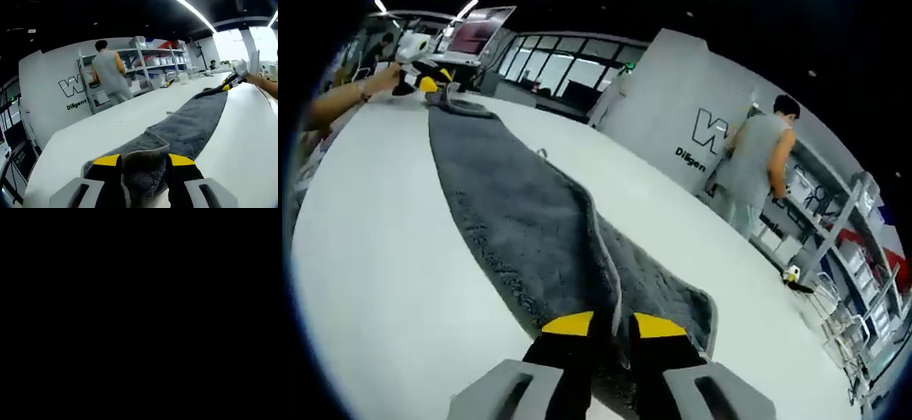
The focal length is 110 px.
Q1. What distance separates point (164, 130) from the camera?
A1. About 0.277 m

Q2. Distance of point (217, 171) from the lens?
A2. About 0.104 m

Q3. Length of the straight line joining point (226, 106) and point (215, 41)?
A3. About 6.453 m

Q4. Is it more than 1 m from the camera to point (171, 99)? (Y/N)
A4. N

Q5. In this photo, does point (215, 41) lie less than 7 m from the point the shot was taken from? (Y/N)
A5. Y

